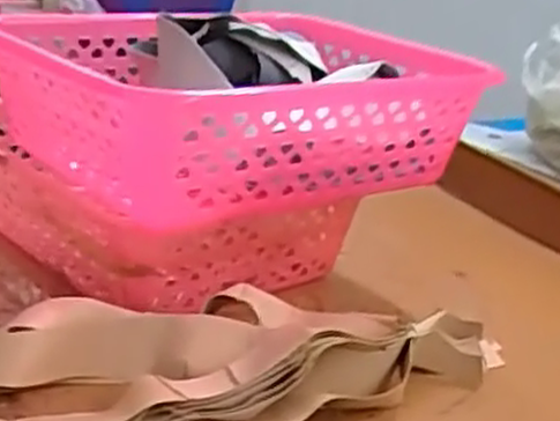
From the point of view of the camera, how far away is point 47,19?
33.13 inches

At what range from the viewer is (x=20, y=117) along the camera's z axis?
764 millimetres

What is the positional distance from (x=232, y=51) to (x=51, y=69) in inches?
8.93

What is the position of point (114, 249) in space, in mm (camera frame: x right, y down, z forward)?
(-135, 31, 701)

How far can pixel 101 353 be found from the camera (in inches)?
26.09

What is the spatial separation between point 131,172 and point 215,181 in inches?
2.64

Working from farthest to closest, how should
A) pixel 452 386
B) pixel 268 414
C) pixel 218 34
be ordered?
1. pixel 218 34
2. pixel 452 386
3. pixel 268 414

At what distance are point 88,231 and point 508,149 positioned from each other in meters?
0.671

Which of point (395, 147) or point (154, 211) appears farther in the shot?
point (395, 147)

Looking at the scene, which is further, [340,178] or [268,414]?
[340,178]

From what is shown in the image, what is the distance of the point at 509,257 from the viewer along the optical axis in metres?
0.984

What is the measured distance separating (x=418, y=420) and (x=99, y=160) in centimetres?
32.5

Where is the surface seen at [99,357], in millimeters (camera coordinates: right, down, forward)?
(-139, 114, 662)

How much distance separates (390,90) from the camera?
72.4 centimetres

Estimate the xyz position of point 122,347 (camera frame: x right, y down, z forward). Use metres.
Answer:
(-0.123, 0.107, 0.669)

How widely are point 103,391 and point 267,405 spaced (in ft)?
0.444

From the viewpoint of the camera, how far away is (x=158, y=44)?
85.0 centimetres

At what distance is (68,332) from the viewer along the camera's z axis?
25.46 inches

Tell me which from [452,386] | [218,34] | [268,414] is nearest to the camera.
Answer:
[268,414]

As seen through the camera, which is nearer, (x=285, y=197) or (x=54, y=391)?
(x=54, y=391)

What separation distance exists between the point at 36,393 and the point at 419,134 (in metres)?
0.398

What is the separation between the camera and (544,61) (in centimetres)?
113.5

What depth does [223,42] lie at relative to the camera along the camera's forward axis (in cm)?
83.0
